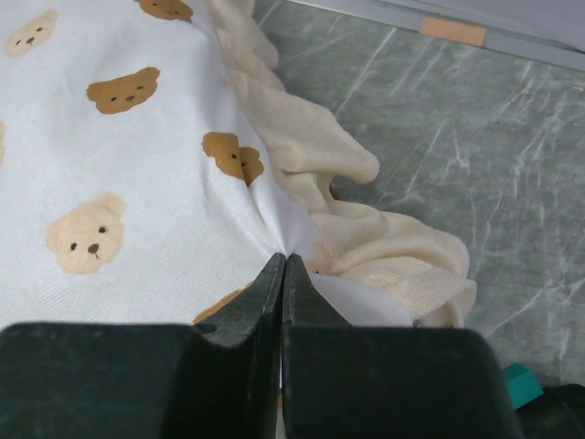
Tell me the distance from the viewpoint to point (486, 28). 42.2cm
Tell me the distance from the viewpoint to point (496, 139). 40.3cm
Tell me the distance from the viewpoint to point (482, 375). 3.1cm
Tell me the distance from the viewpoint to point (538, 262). 38.1cm
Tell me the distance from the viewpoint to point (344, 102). 42.5cm
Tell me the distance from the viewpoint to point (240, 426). 6.1cm
